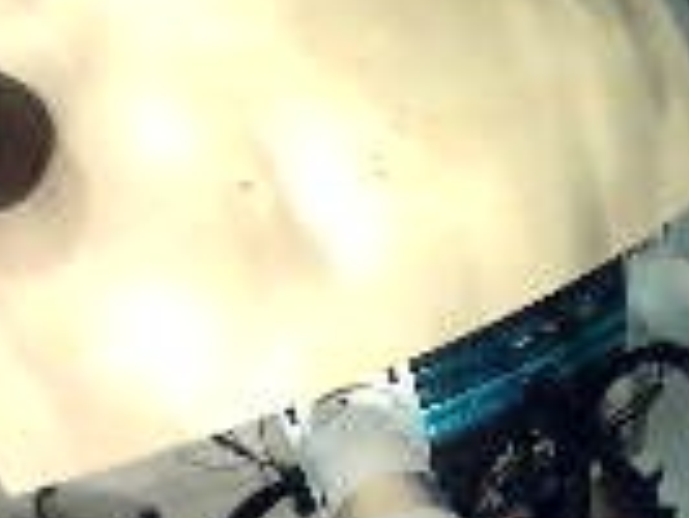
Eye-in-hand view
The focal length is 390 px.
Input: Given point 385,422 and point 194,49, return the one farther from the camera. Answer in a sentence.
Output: Comparing point 385,422 with point 194,49, the object at greater depth is point 385,422.
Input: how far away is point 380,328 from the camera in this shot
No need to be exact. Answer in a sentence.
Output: Relative to the camera, point 380,328 sits at a depth of 34 cm.
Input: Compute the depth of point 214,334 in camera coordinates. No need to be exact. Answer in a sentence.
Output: Relative to the camera, point 214,334 sits at a depth of 30 cm.
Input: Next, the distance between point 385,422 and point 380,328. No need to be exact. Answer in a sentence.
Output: Measured point to point, point 385,422 and point 380,328 are 10 cm apart.
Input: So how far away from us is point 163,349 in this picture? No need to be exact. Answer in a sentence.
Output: From the viewpoint of this photo, point 163,349 is 29 cm away.
